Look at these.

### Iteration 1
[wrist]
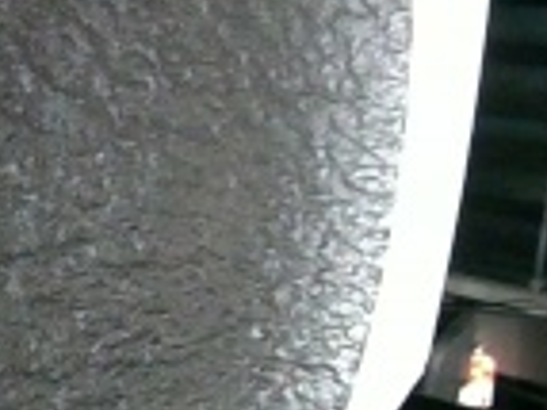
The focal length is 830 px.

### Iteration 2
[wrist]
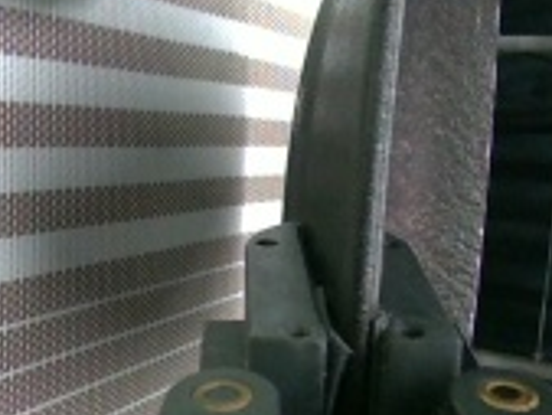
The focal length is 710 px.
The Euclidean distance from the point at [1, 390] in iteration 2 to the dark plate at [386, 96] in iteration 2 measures 13.8 cm.
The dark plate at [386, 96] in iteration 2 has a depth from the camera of 8.8 cm.

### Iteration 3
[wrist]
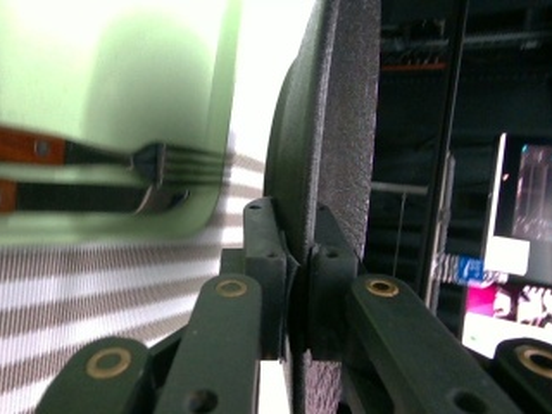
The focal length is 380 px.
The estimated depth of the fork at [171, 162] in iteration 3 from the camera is 20.9 cm.
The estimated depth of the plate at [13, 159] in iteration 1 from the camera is 10.7 cm.
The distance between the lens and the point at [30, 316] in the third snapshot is 14.8 cm.
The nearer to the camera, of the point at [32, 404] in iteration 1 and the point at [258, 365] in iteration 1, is the point at [32, 404] in iteration 1.
